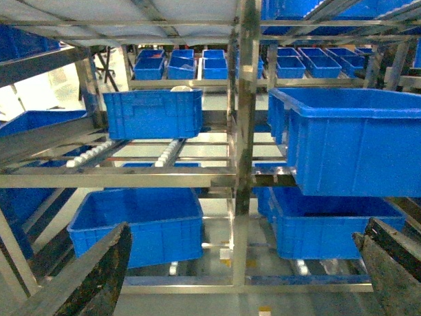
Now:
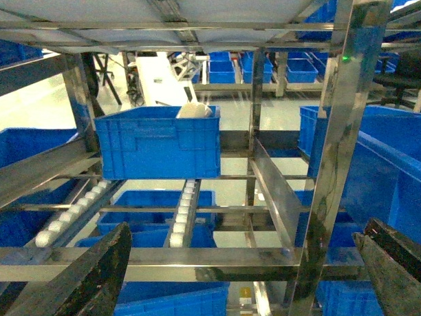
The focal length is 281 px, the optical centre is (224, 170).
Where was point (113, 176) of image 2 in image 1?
[117, 136]
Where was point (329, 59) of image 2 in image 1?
[238, 38]
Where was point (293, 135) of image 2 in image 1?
[262, 114]
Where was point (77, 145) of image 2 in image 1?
[87, 121]
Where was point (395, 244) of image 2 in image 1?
on the gripper
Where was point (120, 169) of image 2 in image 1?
[121, 130]
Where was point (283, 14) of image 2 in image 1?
[226, 14]
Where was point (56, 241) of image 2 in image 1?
[78, 168]
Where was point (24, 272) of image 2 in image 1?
[59, 182]
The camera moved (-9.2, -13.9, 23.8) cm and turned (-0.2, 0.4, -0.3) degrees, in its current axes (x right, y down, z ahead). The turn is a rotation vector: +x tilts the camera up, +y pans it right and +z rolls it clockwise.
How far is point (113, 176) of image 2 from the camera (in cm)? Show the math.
Match in image 1: (117, 136)
Lens distortion: small
Without the rotation = (117, 136) rotated by (0.2, -0.4, 0.3) degrees = (115, 134)
Parallax in y = 134 - 176 = -42 px
Pixels from centre = 134 - 170 = -36 px
Depth = (focal length * move down - pixels from centre * move ahead) / parallax = (281 * (-13.9) - (-36) * 23.8) / (-42) = (-3905.9 - (-856.8)) / (-42) = -3049.1 / (-42) = 72.6 cm
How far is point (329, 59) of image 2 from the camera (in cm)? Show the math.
Match in image 1: (238, 38)
Lens distortion: small
Without the rotation = (238, 38) rotated by (0.2, -0.4, 0.3) degrees = (237, 37)
Parallax in x = 237 - 329 = -92 px
Pixels from centre = 237 - 224 = 13 px
Depth = (focal length * move right - pixels from centre * move ahead) / parallax = (281 * (-9.2) - 13 * 23.8) / (-92) = (-2585.2 - 309.4) / (-92) = -2894.6 / (-92) = 31.5 cm
